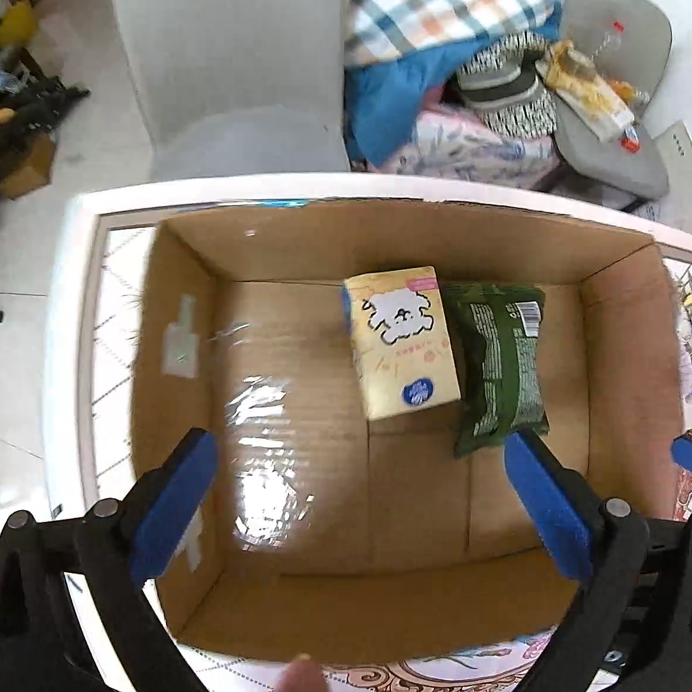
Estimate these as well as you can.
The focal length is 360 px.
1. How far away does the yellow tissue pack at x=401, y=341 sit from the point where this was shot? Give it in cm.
About 22.8 centimeters
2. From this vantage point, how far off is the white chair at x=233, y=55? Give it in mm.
About 469 millimeters
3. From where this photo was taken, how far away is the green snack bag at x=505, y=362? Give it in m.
About 0.227 meters
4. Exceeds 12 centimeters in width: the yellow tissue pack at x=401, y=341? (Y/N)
N
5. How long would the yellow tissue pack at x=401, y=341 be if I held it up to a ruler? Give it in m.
About 0.092 meters
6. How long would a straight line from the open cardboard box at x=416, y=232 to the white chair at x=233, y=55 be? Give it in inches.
About 21.7 inches
